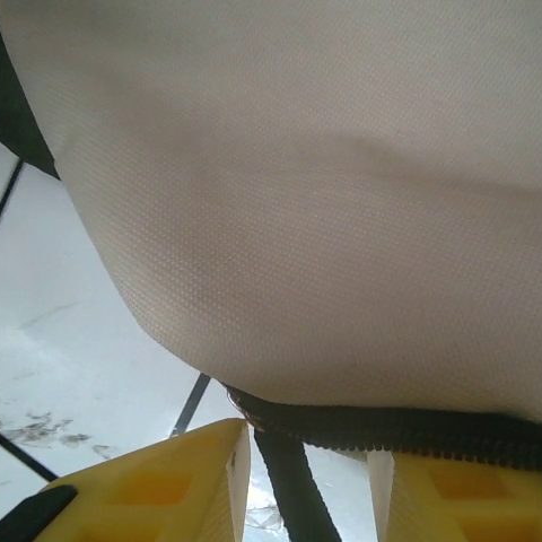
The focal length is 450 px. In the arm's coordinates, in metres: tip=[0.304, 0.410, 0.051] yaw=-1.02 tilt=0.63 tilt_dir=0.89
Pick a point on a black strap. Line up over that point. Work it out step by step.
Black strap: at (288, 484)
Going straight down, the gripper lands at: (308, 440)
Error right in the picture ≈ -0.001 m
Error up in the picture ≈ -0.006 m
Picture right, in the arm's axes = (cos(yaw), sin(yaw)) = (cos(-1.02), sin(-1.02)) = (0.523, -0.852)
Picture up, in the arm's axes = (-sin(yaw), cos(yaw)) = (0.852, 0.523)
Move = error right × picture right + error up × picture up = -0.001 × (0.523, -0.852) + (-0.006) × (0.852, 0.523) = (-0.006, -0.002) m
New position = tip + move = (0.304, 0.410) + (-0.006, -0.002) = (0.298, 0.408) m
Length of the move = √((-0.006)² + (-0.002)²) = 0.006 m
Lined up already (within 0.02 m)? 0.006 < 0.02, so yes
